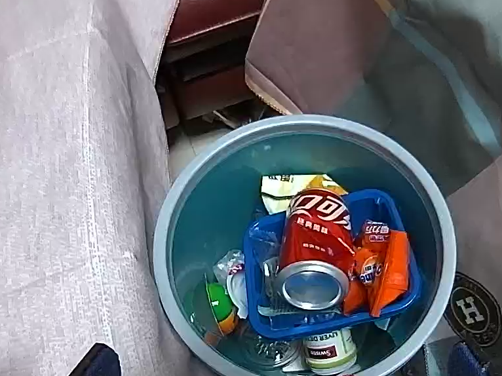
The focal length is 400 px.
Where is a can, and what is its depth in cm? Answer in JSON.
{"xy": [331, 350], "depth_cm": 39.3}
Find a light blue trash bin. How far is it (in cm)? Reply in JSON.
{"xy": [212, 203], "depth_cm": 37.1}
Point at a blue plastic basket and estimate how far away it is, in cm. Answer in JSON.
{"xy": [375, 206], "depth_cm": 36.7}
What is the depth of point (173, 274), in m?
0.308
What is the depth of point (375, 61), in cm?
35.9
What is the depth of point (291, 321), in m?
0.334
